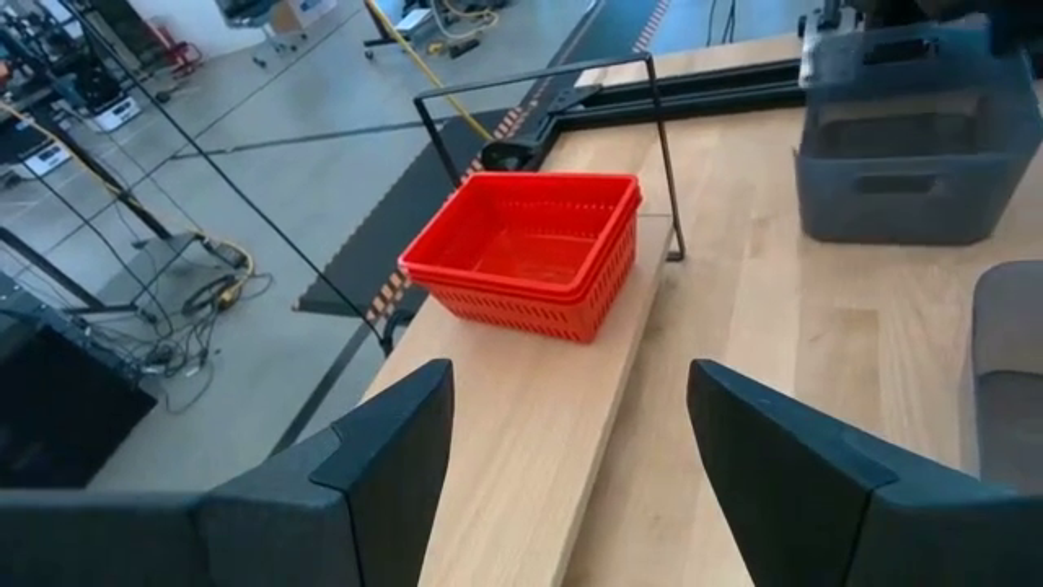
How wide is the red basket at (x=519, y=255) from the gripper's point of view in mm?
It's about 177 mm across.
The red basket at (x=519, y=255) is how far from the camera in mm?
It's 461 mm away.
